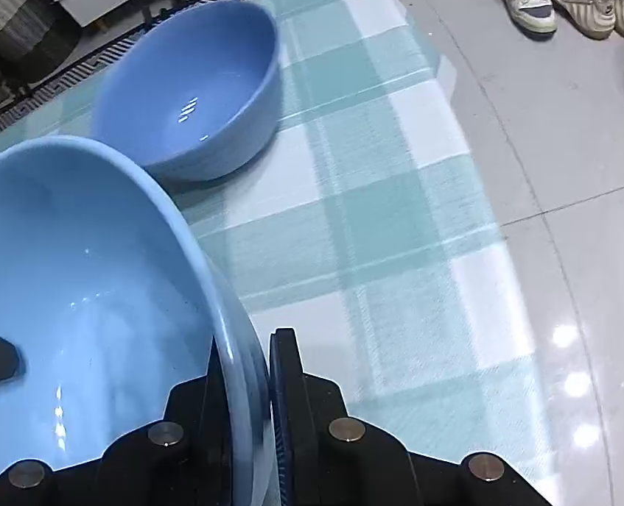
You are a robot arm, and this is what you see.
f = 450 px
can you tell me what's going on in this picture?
a black gripper is at the rim of a light blue bowl, with another blue bowl behind it on a checked cloth.
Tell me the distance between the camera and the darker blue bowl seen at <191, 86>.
38.0 cm.
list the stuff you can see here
two blue bowls, checked cloth, black gripper, shoes, tiled floor
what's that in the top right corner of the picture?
it's some shoes sitting on the tiled floor.
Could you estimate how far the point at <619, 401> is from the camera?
57.3 cm.
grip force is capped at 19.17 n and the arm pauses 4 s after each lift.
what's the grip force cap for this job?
19.17 n
